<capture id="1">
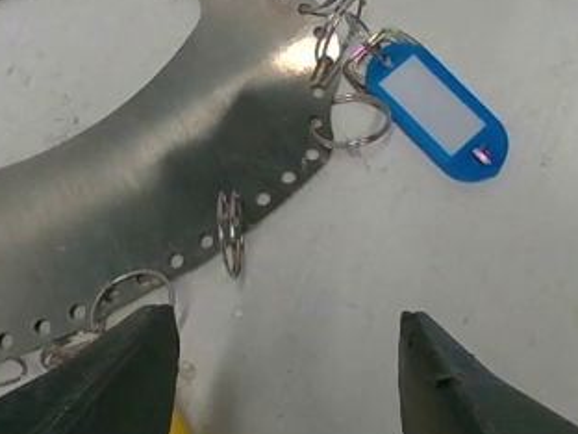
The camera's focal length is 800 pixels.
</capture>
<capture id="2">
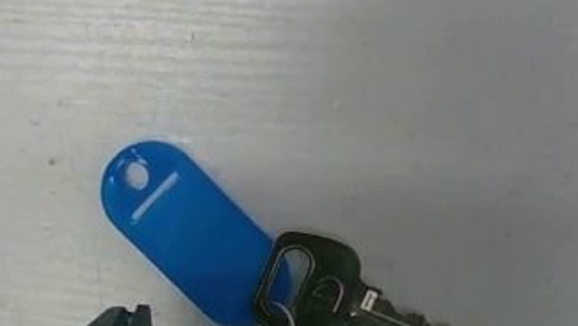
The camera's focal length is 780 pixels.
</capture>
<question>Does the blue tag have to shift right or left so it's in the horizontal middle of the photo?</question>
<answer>right</answer>
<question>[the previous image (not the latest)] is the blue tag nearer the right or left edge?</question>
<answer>right</answer>
